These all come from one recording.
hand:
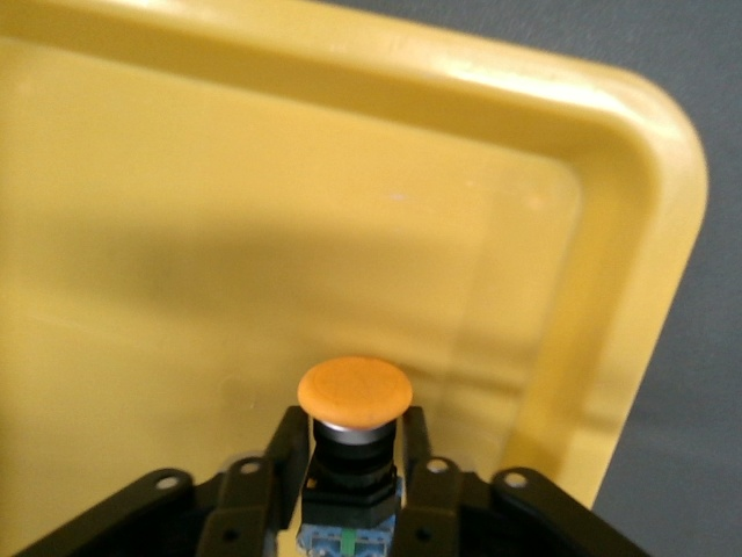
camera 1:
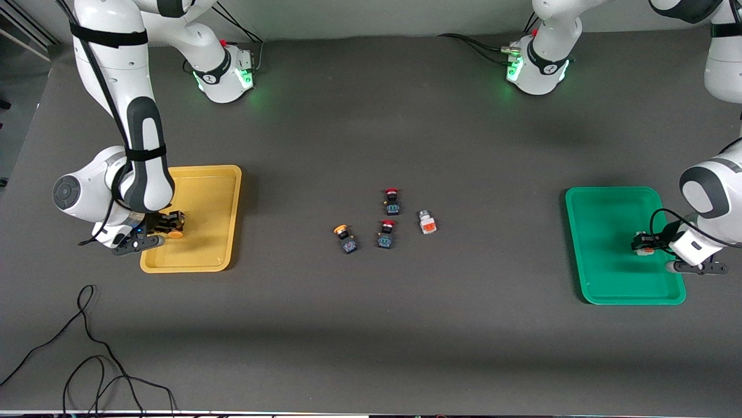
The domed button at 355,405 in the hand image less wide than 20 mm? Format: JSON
{"answer": false}
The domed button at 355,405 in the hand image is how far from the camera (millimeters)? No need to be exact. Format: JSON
{"answer_mm": 140}
